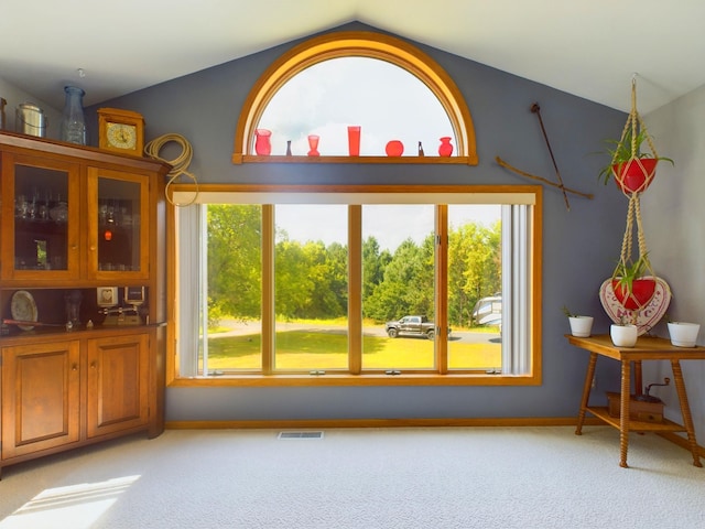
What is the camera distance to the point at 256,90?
3109mm

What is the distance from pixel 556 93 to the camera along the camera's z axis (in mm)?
3160

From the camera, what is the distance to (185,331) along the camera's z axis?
3094mm

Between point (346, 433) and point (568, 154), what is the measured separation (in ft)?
9.04

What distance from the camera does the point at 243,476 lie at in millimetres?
2369

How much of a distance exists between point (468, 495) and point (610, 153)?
8.32ft

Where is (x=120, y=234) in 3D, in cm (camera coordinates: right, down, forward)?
(-162, -21, 280)

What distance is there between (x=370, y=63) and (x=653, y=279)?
2.65 meters

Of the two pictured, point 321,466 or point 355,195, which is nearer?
point 321,466

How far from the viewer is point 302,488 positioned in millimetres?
2242

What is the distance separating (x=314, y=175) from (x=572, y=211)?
205 centimetres

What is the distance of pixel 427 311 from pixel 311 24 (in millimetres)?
2363

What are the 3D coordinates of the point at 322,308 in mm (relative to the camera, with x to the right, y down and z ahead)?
(-246, 354, 3256)

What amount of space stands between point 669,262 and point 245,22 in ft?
11.3

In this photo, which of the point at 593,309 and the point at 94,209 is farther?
the point at 593,309

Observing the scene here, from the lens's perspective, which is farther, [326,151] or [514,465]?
[326,151]

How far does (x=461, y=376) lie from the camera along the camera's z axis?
10.4ft

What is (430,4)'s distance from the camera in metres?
2.62

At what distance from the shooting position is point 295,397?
3.11m

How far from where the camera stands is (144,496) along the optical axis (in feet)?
7.09

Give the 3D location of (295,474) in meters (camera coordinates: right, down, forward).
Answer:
(-0.34, 1.25, 2.39)
